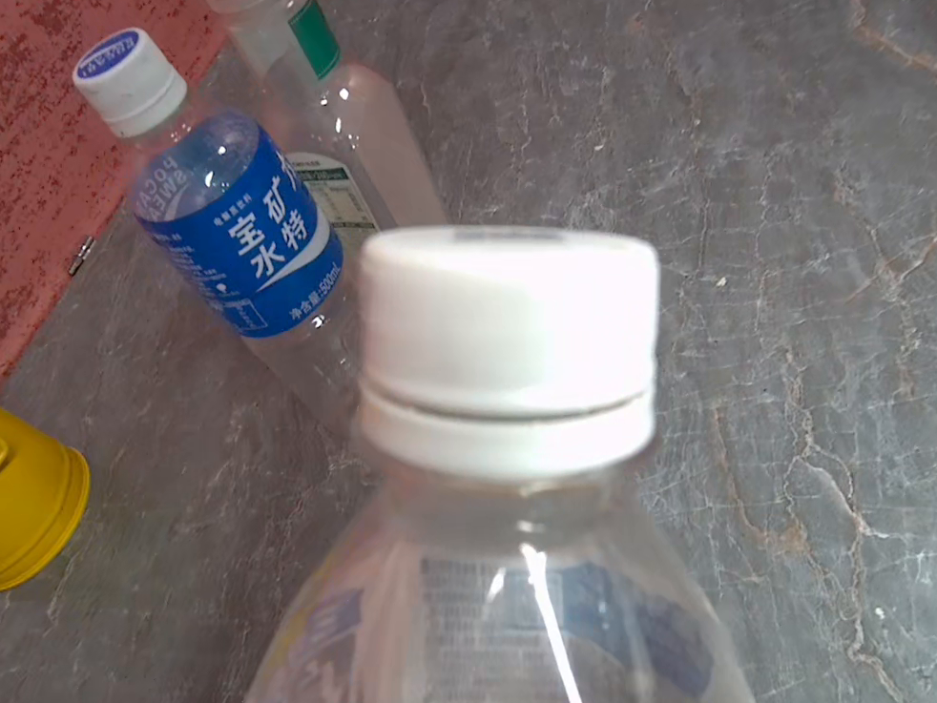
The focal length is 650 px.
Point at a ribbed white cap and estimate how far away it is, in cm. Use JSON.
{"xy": [130, 80], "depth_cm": 22.0}
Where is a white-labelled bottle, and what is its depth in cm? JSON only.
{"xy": [333, 115], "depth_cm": 30.3}
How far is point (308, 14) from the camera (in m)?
0.28
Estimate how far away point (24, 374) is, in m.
0.50
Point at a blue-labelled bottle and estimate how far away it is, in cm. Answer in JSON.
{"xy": [218, 199], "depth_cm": 24.4}
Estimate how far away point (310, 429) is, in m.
0.39
